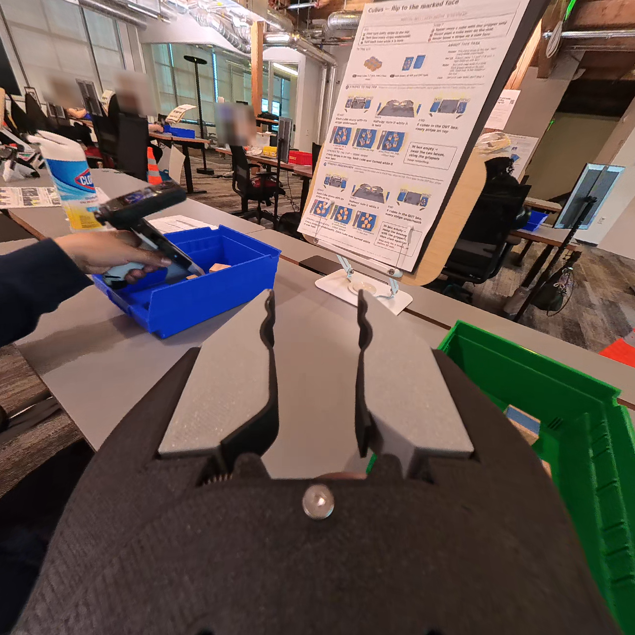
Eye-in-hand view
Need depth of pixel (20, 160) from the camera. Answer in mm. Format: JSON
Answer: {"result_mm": 1105}
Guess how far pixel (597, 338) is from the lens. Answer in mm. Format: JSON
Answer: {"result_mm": 2234}
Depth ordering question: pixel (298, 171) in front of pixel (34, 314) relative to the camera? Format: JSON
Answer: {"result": false}
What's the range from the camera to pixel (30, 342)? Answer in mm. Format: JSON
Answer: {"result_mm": 411}
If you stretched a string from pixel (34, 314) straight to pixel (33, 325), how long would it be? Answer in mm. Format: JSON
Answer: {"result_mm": 19}
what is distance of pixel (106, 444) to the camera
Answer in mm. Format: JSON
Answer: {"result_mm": 63}
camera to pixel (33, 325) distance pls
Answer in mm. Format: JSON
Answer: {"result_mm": 363}
